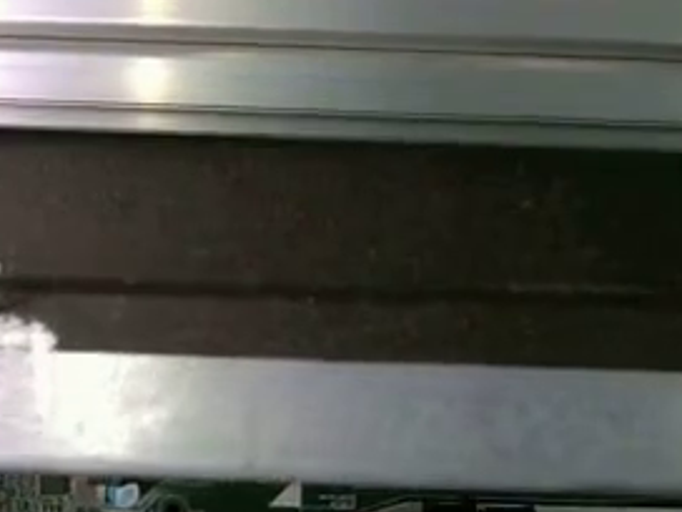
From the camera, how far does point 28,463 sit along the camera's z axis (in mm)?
57

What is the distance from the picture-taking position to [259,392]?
0.187 feet

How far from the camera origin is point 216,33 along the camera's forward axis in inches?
9.15

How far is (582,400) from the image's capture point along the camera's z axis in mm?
55

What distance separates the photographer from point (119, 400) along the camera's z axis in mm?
56

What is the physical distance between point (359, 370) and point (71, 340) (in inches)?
0.63

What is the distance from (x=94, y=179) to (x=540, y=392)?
28 millimetres

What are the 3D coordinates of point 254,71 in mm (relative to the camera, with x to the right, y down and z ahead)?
(-20, -44, 233)

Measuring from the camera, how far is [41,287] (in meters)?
0.056

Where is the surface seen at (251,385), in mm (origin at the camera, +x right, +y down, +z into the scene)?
(-5, 7, 57)

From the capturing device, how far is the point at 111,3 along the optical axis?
0.233 metres

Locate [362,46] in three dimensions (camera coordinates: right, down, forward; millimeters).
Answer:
(5, -49, 231)

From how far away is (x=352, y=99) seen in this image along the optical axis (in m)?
0.232

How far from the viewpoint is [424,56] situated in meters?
0.230

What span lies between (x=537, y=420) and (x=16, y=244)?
0.030 m
